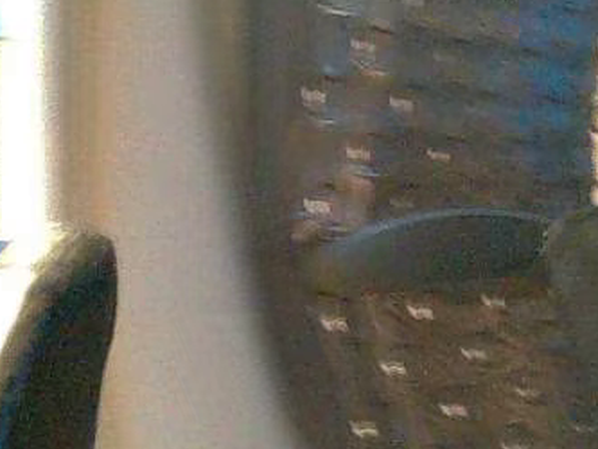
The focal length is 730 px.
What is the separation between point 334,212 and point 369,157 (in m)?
0.04

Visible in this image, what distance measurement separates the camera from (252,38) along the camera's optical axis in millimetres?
265

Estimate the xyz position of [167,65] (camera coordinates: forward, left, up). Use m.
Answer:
(0.232, 0.042, 0.050)

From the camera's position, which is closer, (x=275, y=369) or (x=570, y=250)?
(x=570, y=250)

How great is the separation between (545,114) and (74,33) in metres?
0.37

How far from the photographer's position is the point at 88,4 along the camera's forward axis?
8.32 inches

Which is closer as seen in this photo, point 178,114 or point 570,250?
point 570,250

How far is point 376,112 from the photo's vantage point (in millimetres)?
378

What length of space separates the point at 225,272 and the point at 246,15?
3.62 inches

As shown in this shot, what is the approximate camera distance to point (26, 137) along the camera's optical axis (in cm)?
21.3

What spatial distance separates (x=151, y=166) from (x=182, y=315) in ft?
0.16

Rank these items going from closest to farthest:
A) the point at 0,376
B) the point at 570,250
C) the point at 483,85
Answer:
the point at 0,376
the point at 570,250
the point at 483,85

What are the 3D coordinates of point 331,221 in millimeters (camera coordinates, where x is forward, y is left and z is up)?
(347, -16, 1)

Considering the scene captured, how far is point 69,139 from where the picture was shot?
0.21 meters

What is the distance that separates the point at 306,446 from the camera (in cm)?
25.1

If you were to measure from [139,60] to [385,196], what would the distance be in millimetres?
191

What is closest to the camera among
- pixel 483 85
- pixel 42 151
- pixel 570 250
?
pixel 570 250

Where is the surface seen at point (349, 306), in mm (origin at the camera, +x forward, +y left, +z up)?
(349, -25, -40)

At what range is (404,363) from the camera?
0.36m

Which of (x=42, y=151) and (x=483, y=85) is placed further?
(x=483, y=85)

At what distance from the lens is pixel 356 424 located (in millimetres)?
305

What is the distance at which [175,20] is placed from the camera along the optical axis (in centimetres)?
23.1

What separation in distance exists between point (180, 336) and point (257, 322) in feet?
0.11
